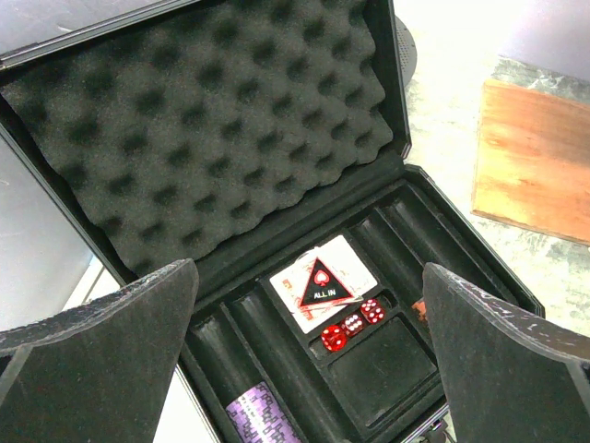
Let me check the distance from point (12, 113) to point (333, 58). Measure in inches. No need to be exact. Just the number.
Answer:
10
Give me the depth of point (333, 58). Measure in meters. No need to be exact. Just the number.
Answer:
0.37
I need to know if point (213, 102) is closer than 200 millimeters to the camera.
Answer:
no
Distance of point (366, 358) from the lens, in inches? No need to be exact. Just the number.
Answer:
15
